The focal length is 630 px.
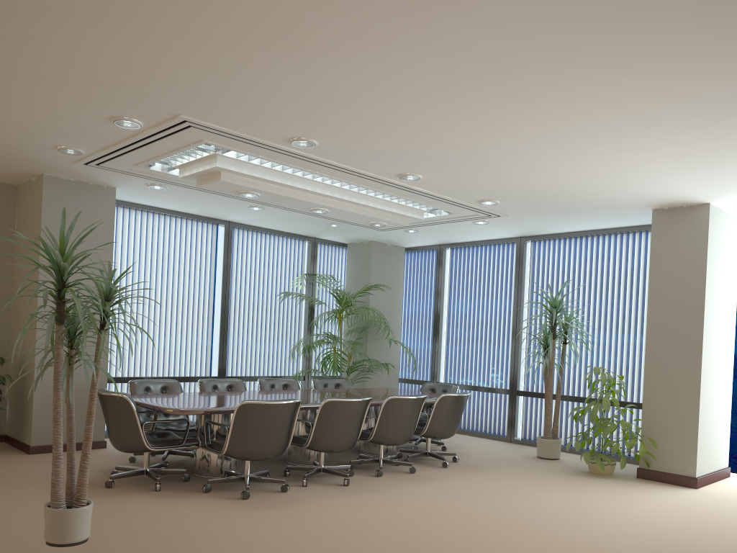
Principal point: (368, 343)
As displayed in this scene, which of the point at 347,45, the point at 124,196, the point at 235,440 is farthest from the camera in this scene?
the point at 124,196

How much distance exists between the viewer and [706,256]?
675 cm

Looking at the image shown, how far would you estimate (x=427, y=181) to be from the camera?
6.40 m

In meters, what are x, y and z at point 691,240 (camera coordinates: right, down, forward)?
(3.49, -1.12, 6.86)

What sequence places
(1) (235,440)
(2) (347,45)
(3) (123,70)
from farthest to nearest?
(1) (235,440)
(3) (123,70)
(2) (347,45)

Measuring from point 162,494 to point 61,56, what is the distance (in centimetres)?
344

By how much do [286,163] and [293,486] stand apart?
3048 millimetres

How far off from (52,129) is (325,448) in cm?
364

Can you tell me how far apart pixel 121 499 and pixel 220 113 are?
125 inches

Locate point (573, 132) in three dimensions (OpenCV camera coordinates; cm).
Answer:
(154, -159, 476)

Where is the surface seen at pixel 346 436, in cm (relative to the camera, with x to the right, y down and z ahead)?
(-21, 89, 610)

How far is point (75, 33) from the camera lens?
355cm

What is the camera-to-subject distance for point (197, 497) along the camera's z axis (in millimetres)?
5399

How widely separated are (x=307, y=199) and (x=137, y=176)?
1.81m

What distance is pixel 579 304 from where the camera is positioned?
8806 millimetres

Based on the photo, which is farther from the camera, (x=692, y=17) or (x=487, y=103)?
(x=487, y=103)

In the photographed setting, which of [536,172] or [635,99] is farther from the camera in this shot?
[536,172]

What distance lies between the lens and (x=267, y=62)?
12.5 ft

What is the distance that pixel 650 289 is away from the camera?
7154 millimetres

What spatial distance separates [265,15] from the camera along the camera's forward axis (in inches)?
128

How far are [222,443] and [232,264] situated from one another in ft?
14.2

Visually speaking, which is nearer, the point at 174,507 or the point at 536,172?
the point at 174,507

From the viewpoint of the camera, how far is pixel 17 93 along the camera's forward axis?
452cm
